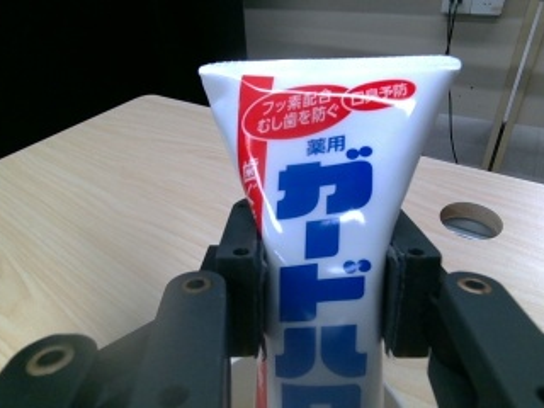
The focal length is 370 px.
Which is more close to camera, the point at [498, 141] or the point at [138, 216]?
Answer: the point at [138, 216]
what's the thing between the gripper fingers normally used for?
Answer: brushing teeth
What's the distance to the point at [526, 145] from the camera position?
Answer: 125 centimetres
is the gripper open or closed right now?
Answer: it looks partly open, with its fingers on either side of an item.
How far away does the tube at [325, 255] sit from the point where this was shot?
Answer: 8 centimetres
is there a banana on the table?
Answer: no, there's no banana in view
